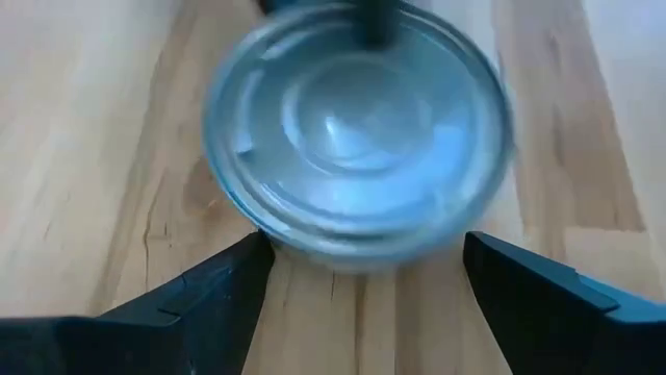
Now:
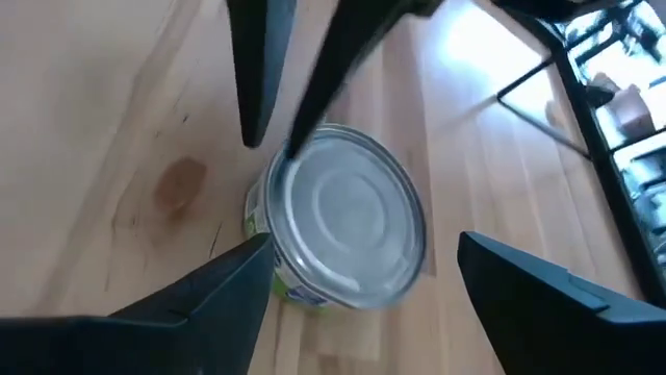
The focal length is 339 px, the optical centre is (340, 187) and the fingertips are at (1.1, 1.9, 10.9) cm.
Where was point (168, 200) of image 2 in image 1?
[198, 203]
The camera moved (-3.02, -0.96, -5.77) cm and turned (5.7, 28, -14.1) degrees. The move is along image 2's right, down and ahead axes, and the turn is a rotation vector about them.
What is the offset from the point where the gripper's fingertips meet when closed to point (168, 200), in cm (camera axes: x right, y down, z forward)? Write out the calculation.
Match in image 1: (198, 203)
Lens distortion: small
Corrected for the turn = (198, 203) rotated by (-5.7, -28, 14.1) degrees = (-79, 174)
Shift in x = -79 - 168 = -247 px
Pixels from centre = -79 - 340 = -419 px
Depth = (focal length · move right - pixels from centre · move ahead) / shift = (339 · (-3.02) - (-419) · (-5.77)) / (-247) = (-1023.78 - 2417.63) / (-247) = -3441.41 / (-247) = 13.9 cm
Right of the camera = (x - centre x) · depth / focal length = (168 - 340) · 13.9 / 339 = -7.1 cm
Down from the camera = (y - centre y) · depth / focal length = (200 - 187) · 13.9 / 339 = 0.5 cm
Offset = (right, down, depth) - fingertips = (-7.1, 0.5, 13.9) - (1.1, 1.9, 10.9) = (-8.2, -1.4, 3.0) cm
Between the fingers? no
